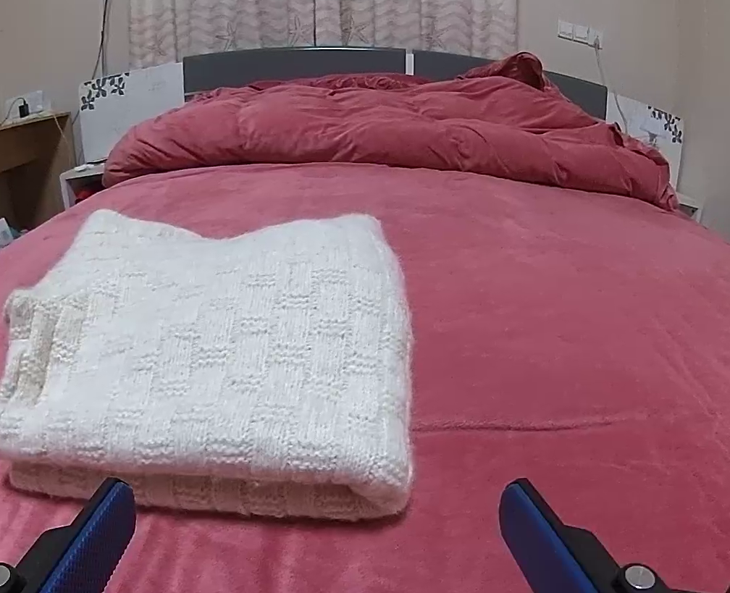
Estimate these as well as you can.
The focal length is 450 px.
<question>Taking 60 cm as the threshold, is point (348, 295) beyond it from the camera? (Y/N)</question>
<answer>N</answer>
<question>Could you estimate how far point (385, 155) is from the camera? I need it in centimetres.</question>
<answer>109.7 cm</answer>
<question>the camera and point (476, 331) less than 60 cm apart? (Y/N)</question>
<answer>Y</answer>
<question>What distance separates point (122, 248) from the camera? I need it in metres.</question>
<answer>0.286 m</answer>
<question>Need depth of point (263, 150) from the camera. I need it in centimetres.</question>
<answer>107.2 cm</answer>
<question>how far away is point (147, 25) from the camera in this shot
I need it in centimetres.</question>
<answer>160.8 cm</answer>
